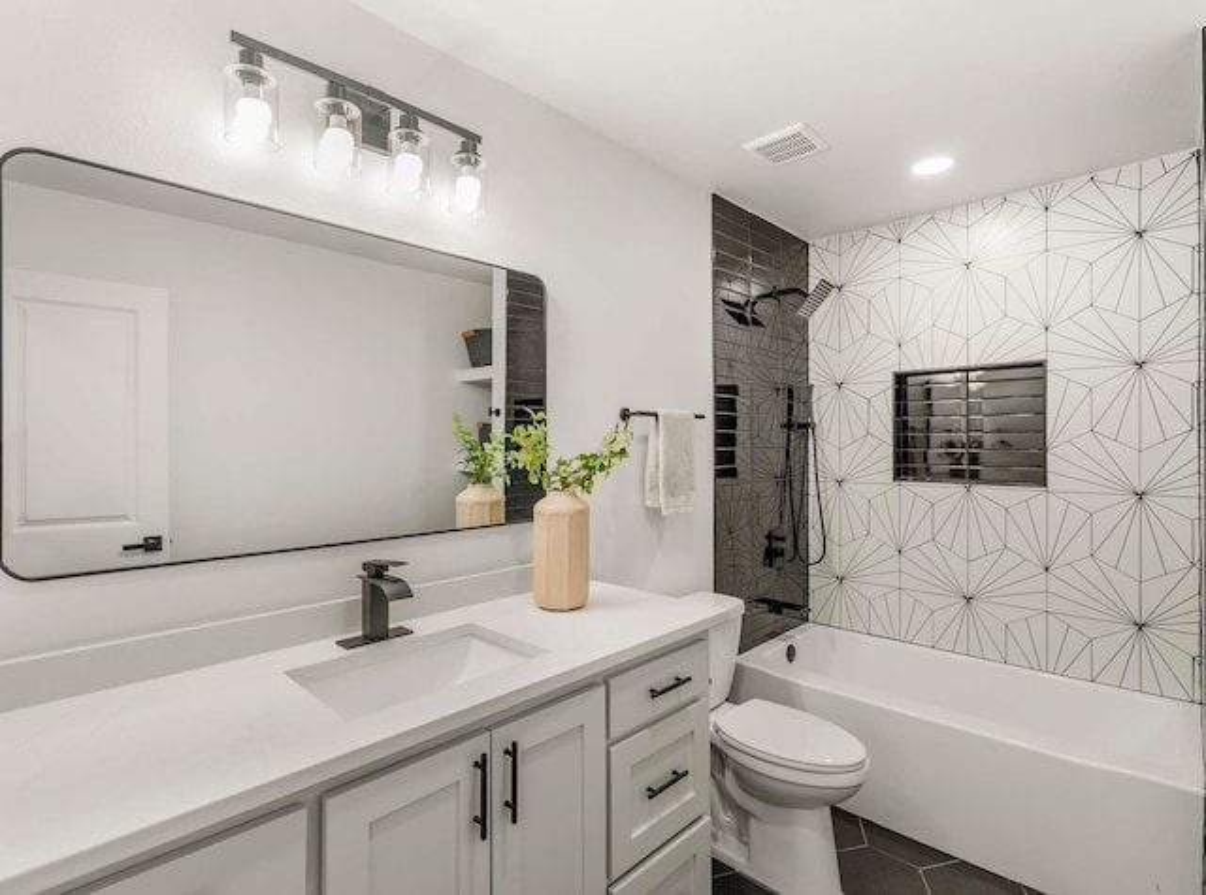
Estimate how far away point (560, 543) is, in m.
1.686
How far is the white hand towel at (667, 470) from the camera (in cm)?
235.4
